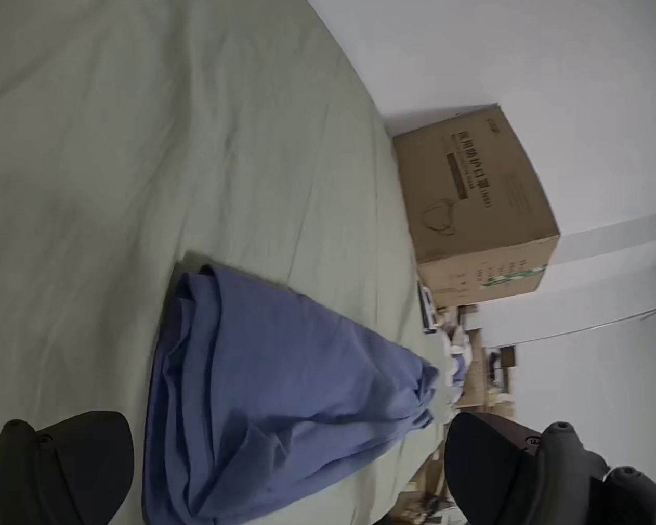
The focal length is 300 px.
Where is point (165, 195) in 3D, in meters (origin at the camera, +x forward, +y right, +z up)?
(0.156, -0.097, 0.041)

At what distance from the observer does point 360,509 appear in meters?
0.309

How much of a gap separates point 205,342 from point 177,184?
0.100m

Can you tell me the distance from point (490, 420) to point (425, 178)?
42.26 inches

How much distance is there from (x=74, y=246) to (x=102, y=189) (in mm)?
35

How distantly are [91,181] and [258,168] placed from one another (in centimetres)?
15.2

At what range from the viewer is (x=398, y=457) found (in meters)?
0.482

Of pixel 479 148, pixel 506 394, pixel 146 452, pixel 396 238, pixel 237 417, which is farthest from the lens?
pixel 506 394

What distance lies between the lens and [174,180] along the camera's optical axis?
164mm

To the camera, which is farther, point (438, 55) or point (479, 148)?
point (479, 148)

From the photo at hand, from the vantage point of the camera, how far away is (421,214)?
98.9 centimetres

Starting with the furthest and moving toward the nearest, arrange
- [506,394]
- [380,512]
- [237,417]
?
[506,394] → [380,512] → [237,417]

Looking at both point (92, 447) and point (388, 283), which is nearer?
point (92, 447)

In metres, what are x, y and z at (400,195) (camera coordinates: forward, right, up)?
(0.959, 0.245, 0.222)

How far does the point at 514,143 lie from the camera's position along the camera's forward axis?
2.966 ft

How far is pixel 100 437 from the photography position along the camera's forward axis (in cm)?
5.2

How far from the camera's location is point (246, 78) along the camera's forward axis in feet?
0.863

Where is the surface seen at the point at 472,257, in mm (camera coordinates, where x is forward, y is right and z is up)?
(869, 458, 18)

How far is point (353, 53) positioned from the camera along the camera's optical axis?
33.00 inches

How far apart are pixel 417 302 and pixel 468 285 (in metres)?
0.387

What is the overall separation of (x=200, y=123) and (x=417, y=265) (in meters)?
0.838

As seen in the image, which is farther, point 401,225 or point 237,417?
point 401,225

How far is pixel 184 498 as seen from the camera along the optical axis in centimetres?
11.8
